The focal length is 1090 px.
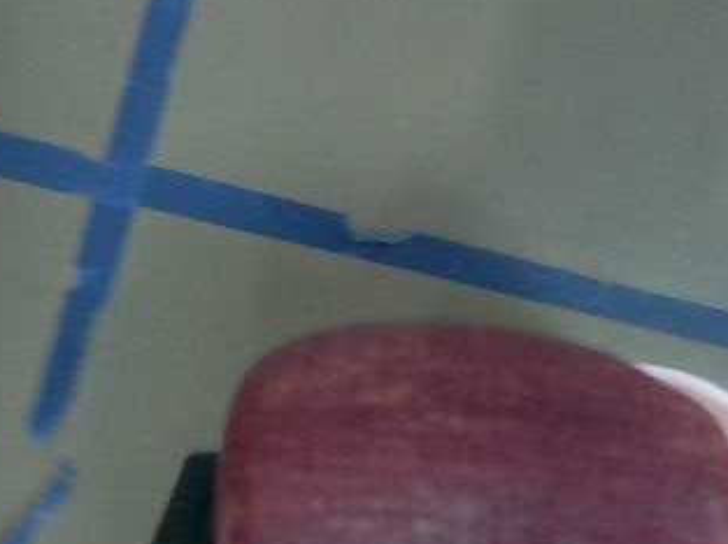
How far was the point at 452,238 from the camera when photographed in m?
0.272

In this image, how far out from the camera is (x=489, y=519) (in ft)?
0.393

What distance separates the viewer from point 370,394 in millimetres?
131

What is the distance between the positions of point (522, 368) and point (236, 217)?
13.3cm

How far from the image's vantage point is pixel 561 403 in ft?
0.431

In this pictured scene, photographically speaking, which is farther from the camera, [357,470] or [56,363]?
[56,363]

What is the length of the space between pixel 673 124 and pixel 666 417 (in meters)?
0.162

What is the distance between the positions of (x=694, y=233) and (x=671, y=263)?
1.0 centimetres

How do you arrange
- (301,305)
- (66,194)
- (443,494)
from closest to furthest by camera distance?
(443,494) → (66,194) → (301,305)

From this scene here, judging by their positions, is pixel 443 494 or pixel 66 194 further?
pixel 66 194

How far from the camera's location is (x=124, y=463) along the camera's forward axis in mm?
264

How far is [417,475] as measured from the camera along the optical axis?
0.402 ft

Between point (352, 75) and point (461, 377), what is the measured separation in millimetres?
136

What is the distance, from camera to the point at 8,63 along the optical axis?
23.6 cm

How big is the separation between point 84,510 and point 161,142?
91mm

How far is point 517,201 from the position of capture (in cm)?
27.4

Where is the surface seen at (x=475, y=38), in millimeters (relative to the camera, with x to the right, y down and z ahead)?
(27, -56, 261)

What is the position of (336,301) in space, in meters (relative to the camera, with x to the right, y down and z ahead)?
(-0.007, 0.007, 0.268)

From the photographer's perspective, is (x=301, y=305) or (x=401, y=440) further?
(x=301, y=305)

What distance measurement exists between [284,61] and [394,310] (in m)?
0.067

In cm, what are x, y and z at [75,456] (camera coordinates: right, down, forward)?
(-6.8, 4.4, 26.1)

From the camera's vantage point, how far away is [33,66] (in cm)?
23.7

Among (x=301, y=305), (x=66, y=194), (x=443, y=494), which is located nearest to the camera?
(x=443, y=494)
